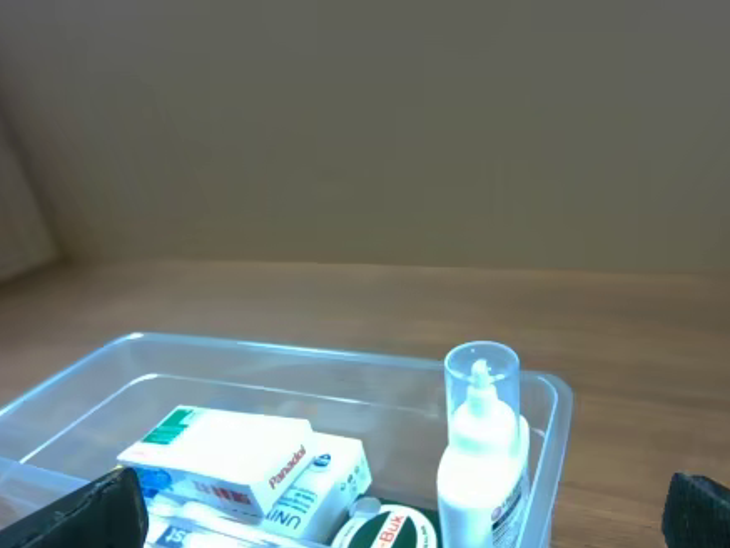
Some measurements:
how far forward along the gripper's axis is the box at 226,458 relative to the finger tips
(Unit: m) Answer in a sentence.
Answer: The approach depth from the fingertips to the box at 226,458 is about 0.167 m.
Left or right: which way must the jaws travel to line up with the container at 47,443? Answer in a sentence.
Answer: To grasp the container, the jaws have to slide left.
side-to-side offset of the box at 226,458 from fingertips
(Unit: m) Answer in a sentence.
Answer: Compared with the fingertips, the box at 226,458 sits off to the side by 0.109 m left.
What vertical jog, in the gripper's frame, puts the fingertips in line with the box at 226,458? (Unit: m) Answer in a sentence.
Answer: The up/down move of the end effector in its own frame that lines it up with the box at 226,458 is 0.137 m down.
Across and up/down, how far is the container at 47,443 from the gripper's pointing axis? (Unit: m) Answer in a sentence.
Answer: In gripper coordinates, pointing the fingers straight at the container at 47,443 calls for a shift of 0.233 m left and 0.150 m down.
